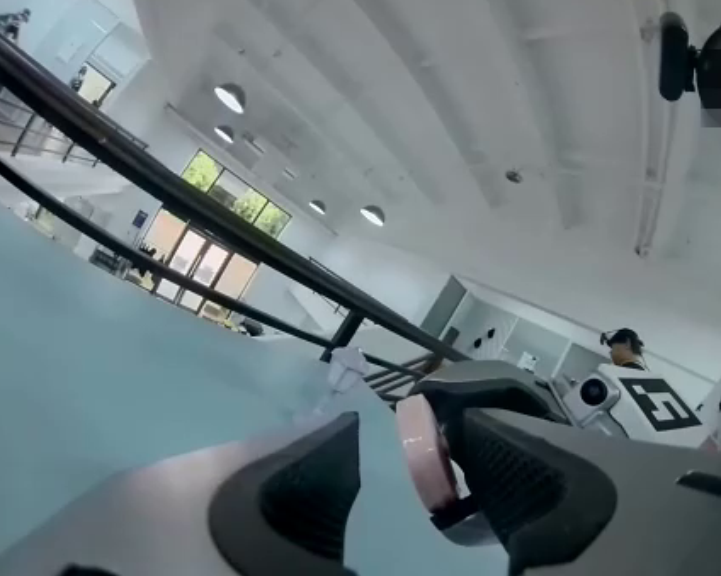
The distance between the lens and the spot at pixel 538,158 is 2.59 m.
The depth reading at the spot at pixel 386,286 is 5.62 m.
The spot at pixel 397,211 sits 6.23 m from the camera.
